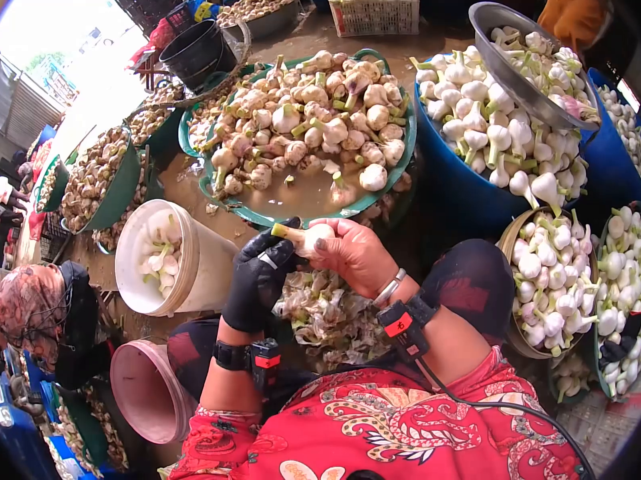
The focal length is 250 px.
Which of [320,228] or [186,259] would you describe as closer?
[320,228]

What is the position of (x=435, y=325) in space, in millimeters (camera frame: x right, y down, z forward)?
(137, 103, 259)

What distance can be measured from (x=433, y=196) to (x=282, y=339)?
2.020ft

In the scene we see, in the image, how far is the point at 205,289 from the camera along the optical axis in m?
0.609

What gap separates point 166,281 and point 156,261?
0.267 ft

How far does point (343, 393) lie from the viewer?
27.5cm

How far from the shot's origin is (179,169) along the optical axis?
106.4 centimetres

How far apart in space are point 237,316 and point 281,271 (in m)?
0.088

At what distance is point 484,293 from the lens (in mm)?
267

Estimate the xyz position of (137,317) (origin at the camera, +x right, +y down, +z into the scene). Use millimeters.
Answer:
(-870, 383, 897)

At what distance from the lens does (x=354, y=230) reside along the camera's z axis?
1.045 ft

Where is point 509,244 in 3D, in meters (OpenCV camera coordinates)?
(0.354, 0.011, 0.360)

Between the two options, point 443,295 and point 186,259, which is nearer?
point 443,295

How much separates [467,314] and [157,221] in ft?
2.657

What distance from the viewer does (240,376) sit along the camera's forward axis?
0.270 m

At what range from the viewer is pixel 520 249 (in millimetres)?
338

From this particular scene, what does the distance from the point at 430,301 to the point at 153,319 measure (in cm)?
113.0

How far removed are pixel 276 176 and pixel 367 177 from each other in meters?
0.201

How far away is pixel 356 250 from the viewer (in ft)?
0.921

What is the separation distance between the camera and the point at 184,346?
1.169 feet
